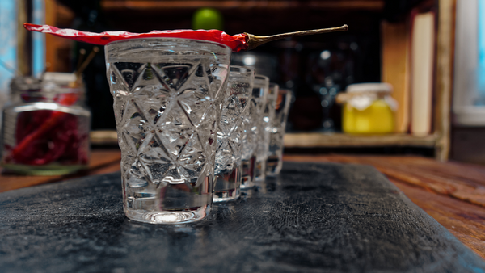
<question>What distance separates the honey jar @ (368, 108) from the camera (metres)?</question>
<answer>Roughly 0.790 meters</answer>
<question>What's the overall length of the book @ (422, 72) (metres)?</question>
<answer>Roughly 0.210 meters</answer>
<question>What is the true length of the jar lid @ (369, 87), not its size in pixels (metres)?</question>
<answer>Roughly 0.073 meters</answer>
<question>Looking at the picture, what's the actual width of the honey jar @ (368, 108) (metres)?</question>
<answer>Roughly 0.085 meters</answer>
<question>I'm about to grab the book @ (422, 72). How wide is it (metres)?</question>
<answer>Roughly 0.037 meters</answer>
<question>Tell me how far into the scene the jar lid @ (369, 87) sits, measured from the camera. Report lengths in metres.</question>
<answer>Roughly 0.773 meters</answer>
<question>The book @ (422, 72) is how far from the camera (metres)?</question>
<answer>Roughly 0.817 meters</answer>
